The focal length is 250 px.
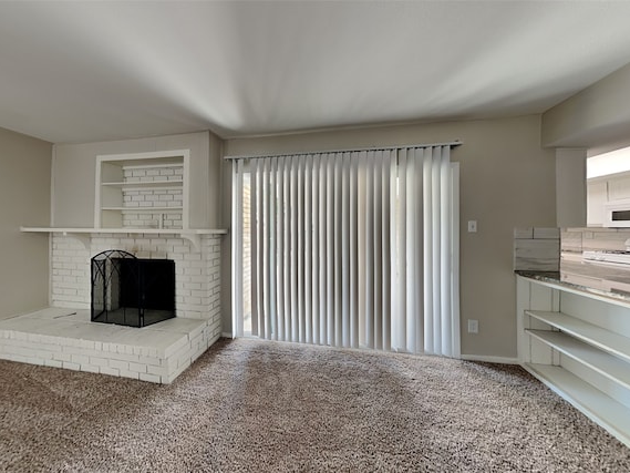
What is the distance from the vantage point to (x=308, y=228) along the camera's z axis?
101 inches

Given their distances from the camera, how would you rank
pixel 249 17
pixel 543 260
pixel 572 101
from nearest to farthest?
pixel 249 17, pixel 572 101, pixel 543 260

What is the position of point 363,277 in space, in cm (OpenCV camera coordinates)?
(49, 41, 250)

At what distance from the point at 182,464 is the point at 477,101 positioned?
311 centimetres

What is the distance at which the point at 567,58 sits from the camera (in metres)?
1.49

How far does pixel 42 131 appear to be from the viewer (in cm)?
264

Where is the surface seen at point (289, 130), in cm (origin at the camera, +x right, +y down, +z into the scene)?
(-26, -109, 259)

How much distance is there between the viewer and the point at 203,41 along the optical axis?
1360mm

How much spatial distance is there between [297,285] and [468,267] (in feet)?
5.46

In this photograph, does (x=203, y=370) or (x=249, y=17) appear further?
(x=203, y=370)

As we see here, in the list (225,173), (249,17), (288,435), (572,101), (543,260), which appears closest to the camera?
(249,17)

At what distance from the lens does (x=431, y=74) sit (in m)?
1.66

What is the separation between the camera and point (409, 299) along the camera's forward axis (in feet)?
7.90

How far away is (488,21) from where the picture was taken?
1.23m

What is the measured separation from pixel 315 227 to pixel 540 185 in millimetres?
2093

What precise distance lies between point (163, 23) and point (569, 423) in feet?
10.8

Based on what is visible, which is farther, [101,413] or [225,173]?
[225,173]

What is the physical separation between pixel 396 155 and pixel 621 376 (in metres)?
2.15

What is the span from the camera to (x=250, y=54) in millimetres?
1467

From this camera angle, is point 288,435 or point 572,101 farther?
point 572,101

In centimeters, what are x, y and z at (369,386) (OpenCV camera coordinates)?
(44, 119, 201)

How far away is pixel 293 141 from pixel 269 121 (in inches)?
14.2

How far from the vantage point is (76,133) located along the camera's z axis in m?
2.68
